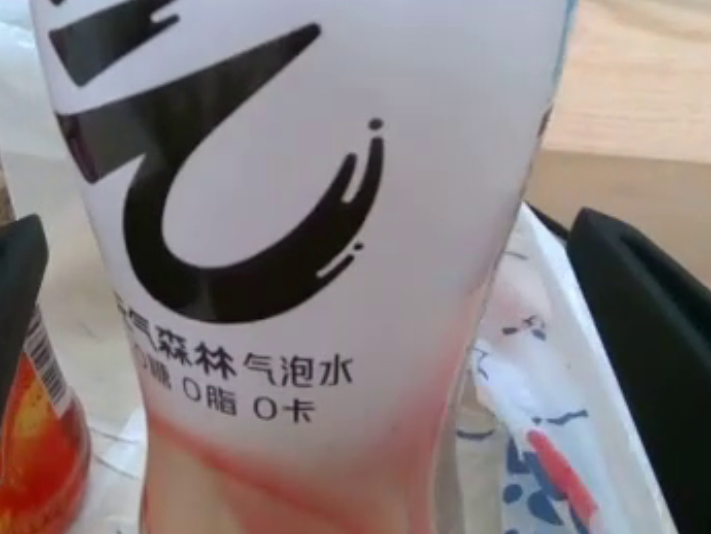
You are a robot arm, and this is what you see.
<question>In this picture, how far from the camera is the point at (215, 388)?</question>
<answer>Roughly 8.3 centimetres from the viewpoint.</answer>
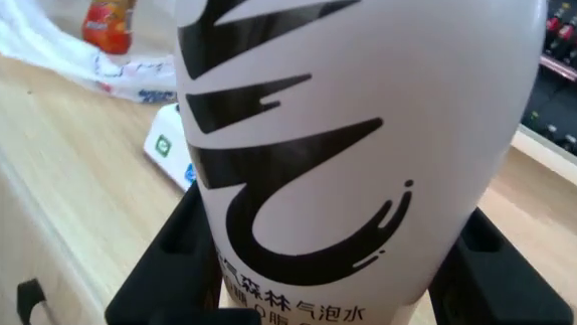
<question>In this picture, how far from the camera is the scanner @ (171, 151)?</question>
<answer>Roughly 32.1 centimetres from the viewpoint.</answer>
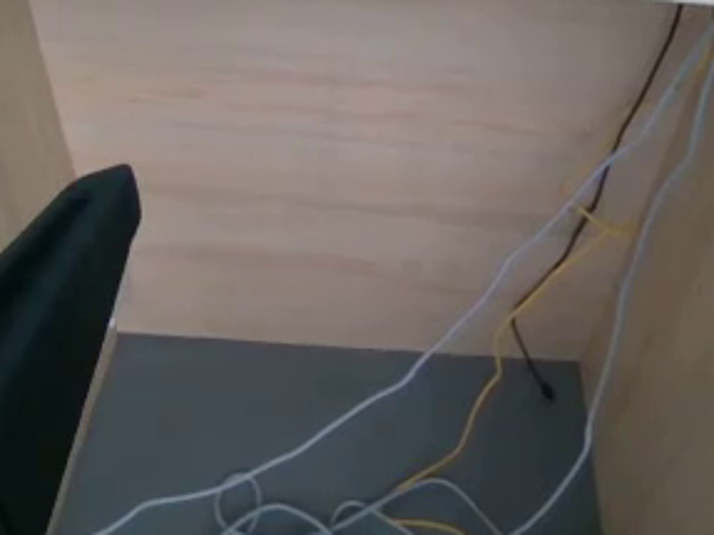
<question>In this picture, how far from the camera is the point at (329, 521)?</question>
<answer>Roughly 115.6 centimetres from the viewpoint.</answer>
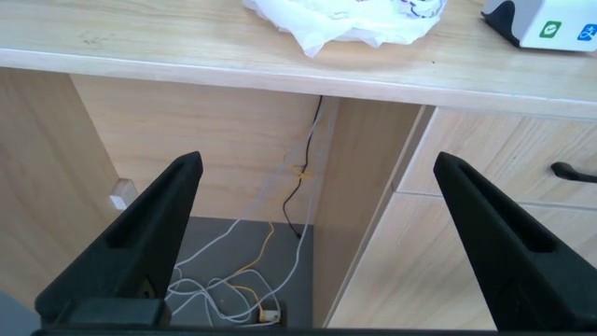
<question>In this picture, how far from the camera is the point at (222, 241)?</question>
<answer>Roughly 121.9 centimetres from the viewpoint.</answer>
